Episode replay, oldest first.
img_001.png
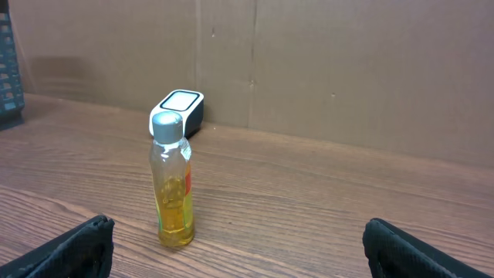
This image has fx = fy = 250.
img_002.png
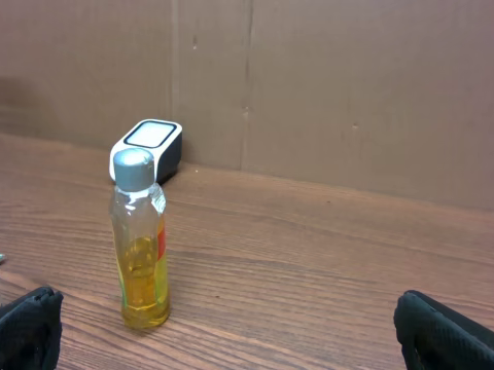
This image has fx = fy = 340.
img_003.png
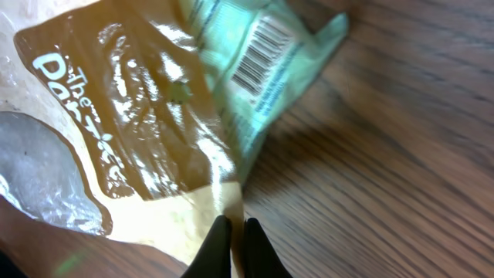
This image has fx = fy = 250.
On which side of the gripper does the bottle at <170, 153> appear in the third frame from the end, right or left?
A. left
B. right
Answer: A.
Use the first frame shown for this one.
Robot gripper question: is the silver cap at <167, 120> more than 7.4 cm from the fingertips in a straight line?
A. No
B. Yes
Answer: B.
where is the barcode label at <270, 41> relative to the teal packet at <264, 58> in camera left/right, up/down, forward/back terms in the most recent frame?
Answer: 0.2 cm right / 0.5 cm up / 0.1 cm back
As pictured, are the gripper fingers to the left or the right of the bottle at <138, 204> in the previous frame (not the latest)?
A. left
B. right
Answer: B.
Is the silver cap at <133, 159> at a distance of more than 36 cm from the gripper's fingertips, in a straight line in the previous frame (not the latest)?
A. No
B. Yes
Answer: A.
